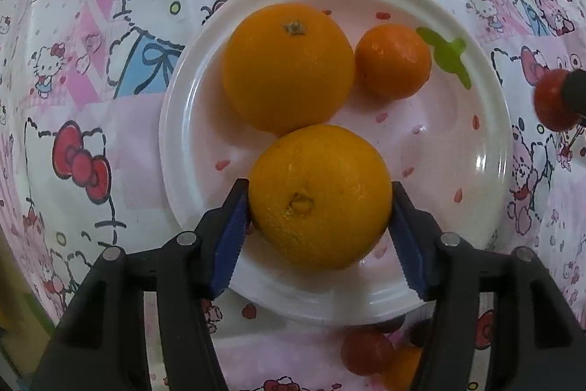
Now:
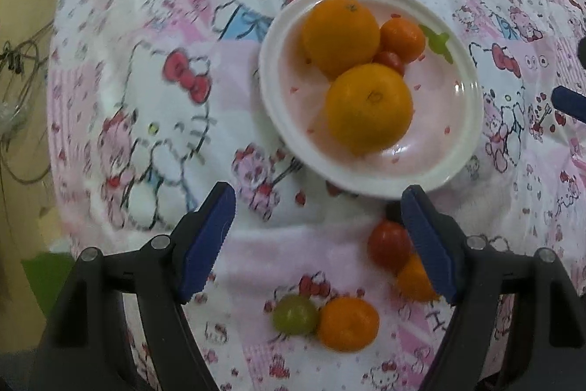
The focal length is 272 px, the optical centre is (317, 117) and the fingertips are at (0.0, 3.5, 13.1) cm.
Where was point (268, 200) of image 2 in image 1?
[209, 315]
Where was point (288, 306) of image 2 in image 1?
out of view
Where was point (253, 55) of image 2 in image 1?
[158, 116]
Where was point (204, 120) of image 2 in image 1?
[110, 226]
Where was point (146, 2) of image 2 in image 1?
[33, 54]
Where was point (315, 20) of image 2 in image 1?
[239, 53]
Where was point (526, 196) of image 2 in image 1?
[548, 253]
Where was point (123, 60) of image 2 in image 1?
[21, 140]
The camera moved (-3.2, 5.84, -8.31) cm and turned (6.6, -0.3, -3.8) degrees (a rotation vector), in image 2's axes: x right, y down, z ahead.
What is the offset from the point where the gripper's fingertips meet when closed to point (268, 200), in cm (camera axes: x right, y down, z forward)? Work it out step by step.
Match in image 1: (209, 315)
Lens distortion: too large to triangulate
Depth by eye ~ 18.0 cm
Right of the camera ~ -3.4 cm
Down from the camera ~ 5.7 cm
From the fingertips = (right, down, depth) - fingertips = (-3.4, 5.7, 18.0) - (0.0, 3.5, 13.1) = (-3.4, 2.2, 4.9) cm
Between the fingers? no
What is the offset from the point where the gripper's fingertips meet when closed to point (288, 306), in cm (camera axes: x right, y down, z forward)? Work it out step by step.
Match in image 1: out of view, so can't triangulate
Depth by eye ~ 14.6 cm
Right of the camera ~ -1.9 cm
Down from the camera ~ 12.4 cm
From the fingertips = (right, down, depth) - fingertips = (-1.9, 12.4, 14.6) - (0.0, 3.5, 13.1) = (-1.9, 8.9, 1.5) cm
Between the fingers? no
